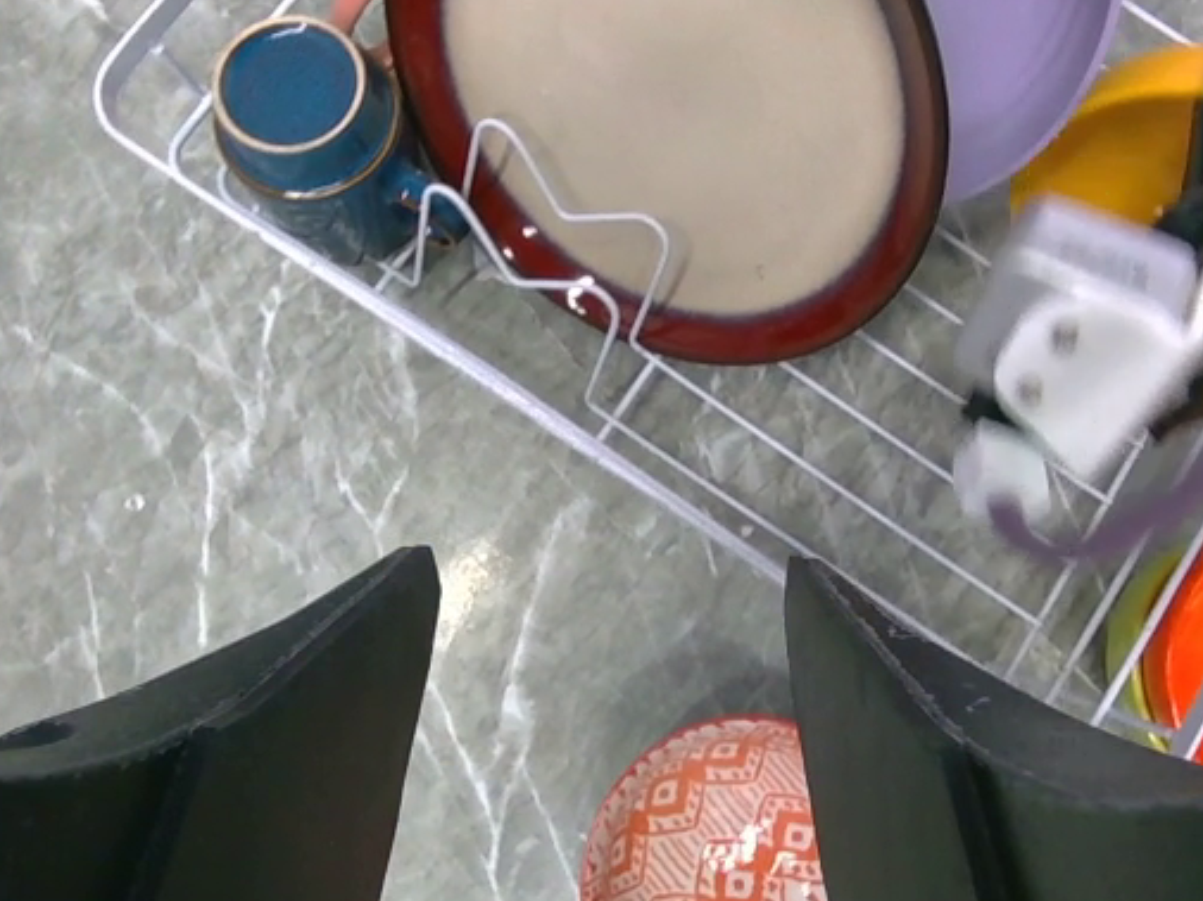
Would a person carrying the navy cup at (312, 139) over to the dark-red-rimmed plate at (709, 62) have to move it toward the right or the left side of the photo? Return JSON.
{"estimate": "right"}

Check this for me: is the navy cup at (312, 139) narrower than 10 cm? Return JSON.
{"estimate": true}

